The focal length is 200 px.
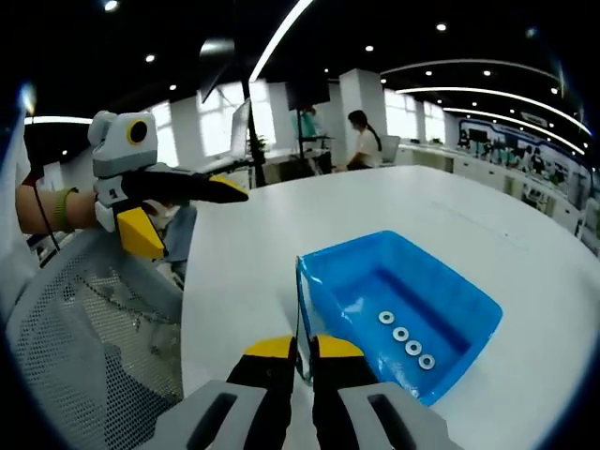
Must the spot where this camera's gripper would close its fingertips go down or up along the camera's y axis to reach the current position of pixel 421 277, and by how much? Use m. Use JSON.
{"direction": "up", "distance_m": 0.023}

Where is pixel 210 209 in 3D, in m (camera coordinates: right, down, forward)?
(-0.282, -0.093, 0.554)

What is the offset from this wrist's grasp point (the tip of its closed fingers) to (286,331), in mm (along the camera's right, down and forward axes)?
(-20, 27, 53)

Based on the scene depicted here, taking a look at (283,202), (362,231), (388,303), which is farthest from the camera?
(283,202)

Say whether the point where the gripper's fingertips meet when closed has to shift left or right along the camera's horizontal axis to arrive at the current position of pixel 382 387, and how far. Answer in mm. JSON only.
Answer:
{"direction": "right", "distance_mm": 23}

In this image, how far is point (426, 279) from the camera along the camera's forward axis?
6.84 inches

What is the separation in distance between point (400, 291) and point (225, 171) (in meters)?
0.72

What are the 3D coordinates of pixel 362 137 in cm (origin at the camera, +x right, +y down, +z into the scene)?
(64.1, -110.6, 186.1)

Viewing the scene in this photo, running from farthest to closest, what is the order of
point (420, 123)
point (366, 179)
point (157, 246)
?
point (420, 123) > point (366, 179) > point (157, 246)

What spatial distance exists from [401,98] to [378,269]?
6.15 metres

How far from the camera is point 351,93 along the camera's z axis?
312.7 cm

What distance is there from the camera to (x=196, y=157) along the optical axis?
347.4cm

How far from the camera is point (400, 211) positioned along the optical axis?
40.4 centimetres

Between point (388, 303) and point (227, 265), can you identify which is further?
point (227, 265)

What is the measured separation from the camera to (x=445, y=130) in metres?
4.68

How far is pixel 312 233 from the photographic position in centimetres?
35.0

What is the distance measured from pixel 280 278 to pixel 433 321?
189 millimetres

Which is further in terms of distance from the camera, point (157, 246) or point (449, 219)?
point (449, 219)

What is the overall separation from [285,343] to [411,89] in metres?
6.02

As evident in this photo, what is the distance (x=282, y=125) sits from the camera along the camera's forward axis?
12.630 feet

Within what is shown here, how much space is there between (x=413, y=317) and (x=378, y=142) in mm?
2188

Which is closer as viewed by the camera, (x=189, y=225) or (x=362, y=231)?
(x=362, y=231)

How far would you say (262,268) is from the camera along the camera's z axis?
274 millimetres

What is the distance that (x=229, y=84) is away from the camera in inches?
119.91

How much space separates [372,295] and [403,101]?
6.22 metres

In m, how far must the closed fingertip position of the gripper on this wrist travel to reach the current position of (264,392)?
0.08

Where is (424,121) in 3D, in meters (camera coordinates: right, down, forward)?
(3.794, -3.711, 4.505)
